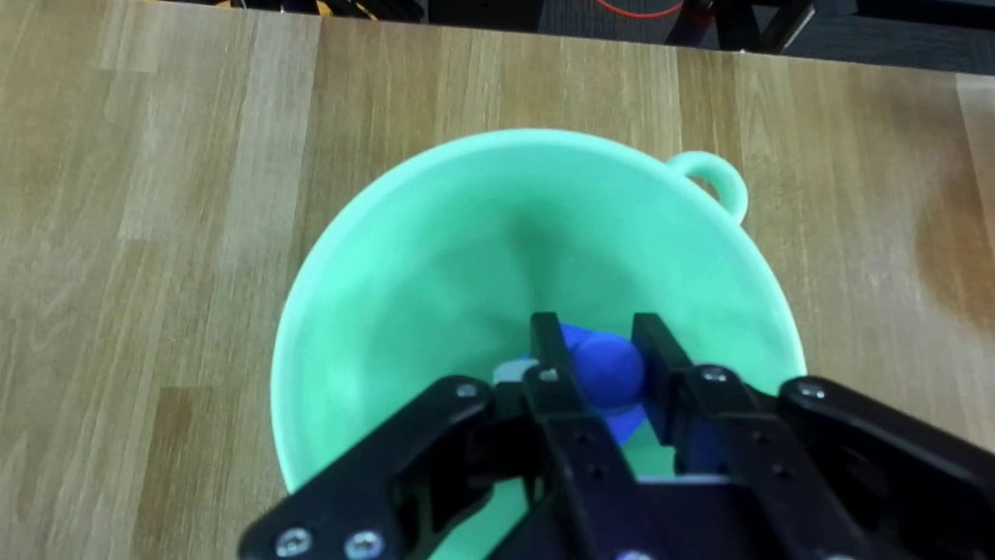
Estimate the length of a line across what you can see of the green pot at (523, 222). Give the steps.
Actual size ≈ 14.5 cm
Edges: (277, 334), (748, 238)
Size in pixels = √((748 − 277)² + (334 − 238)²) = 481 px
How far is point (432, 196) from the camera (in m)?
0.192
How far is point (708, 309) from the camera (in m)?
0.191
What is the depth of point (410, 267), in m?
0.216
